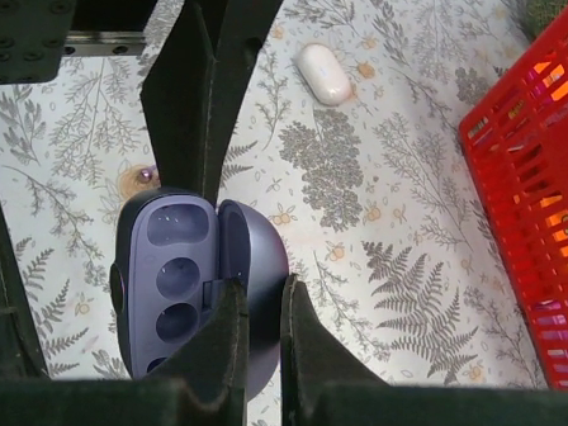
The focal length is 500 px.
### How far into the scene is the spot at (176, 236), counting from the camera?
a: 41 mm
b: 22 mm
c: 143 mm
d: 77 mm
c: 143 mm

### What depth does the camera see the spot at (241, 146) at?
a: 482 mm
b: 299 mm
a: 482 mm

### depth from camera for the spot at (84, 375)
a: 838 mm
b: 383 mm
b: 383 mm

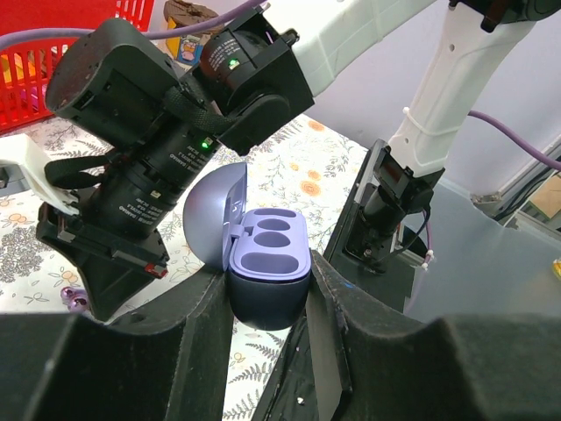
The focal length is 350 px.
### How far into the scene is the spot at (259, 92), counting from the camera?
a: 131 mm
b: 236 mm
b: 236 mm

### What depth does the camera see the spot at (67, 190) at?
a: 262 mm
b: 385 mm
a: 262 mm

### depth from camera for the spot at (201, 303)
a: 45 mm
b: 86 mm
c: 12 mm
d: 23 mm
b: 86 mm

